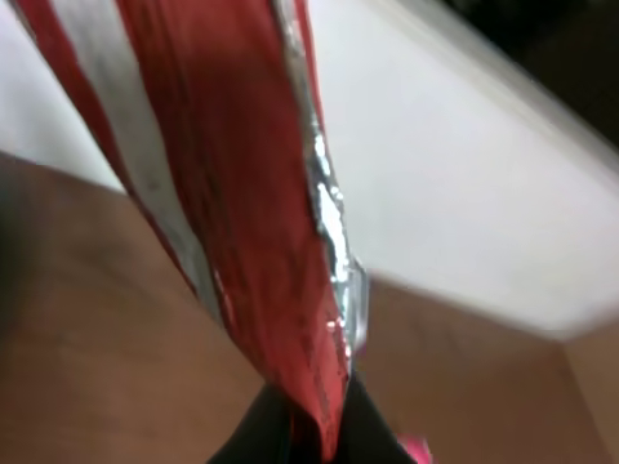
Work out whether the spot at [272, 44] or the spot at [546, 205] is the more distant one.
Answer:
The spot at [546, 205]
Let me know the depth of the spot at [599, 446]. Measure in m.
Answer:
0.891 m
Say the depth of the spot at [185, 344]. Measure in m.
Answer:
0.476 m
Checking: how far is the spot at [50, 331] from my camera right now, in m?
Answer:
0.402 m
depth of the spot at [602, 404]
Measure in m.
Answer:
0.940 m
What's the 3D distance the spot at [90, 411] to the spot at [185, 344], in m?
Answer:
0.116 m
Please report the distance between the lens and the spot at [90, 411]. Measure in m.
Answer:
0.386 m
